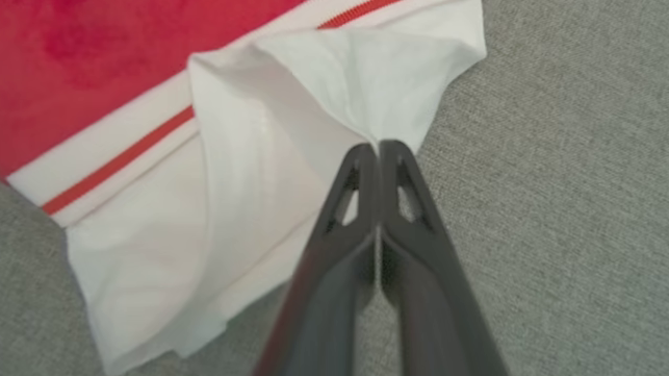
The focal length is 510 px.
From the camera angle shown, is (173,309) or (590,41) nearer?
(173,309)

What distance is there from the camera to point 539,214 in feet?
0.56

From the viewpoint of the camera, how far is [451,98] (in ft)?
0.56

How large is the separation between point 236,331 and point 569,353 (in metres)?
0.10

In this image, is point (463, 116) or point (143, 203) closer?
point (143, 203)

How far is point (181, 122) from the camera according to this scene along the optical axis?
15.0 centimetres

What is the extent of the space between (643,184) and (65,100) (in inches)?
7.40

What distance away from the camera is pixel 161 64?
0.492 ft

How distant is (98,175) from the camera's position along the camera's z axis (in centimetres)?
14.1

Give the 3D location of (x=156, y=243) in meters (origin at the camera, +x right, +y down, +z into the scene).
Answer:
(-0.049, 0.015, 0.147)

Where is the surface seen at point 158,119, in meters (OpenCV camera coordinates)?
(-0.050, -0.020, 0.148)

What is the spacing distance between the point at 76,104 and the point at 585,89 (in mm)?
166

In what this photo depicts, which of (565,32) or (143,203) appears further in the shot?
(565,32)

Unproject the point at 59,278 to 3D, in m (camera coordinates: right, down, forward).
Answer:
(-0.079, 0.026, 0.155)

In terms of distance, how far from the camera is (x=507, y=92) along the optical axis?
0.567ft

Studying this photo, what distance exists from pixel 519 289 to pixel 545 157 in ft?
0.15

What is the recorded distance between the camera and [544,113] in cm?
17.4

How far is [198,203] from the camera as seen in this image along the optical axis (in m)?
0.15

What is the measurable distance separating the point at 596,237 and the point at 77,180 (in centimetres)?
16.1

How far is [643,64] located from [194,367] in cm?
18.7

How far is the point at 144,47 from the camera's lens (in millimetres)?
148
